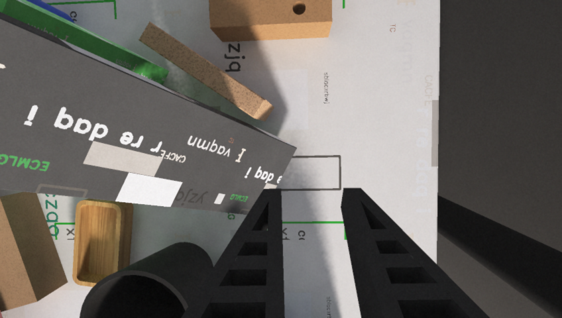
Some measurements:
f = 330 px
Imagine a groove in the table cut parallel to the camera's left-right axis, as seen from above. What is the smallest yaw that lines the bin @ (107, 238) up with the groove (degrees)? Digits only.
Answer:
84
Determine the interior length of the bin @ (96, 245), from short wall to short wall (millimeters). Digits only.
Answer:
67
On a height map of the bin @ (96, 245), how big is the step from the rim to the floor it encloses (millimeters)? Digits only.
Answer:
16
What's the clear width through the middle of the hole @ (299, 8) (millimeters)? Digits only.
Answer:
9
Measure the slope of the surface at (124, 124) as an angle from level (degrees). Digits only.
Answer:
55
